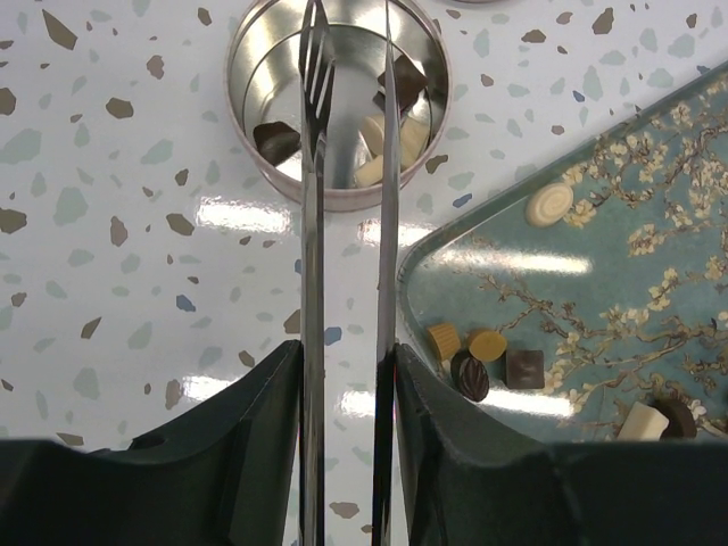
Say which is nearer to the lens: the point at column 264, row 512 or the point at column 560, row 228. The point at column 264, row 512
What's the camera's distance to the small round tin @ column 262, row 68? Roughly 307 mm
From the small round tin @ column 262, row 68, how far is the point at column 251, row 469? Roughly 296 mm
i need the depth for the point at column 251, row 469 Roughly 78 mm
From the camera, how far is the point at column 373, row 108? Roughly 321 mm
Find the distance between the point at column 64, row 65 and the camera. Roughly 305 mm
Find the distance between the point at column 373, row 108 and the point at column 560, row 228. Roughly 163 mm
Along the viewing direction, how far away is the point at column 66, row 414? Roughly 299 mm
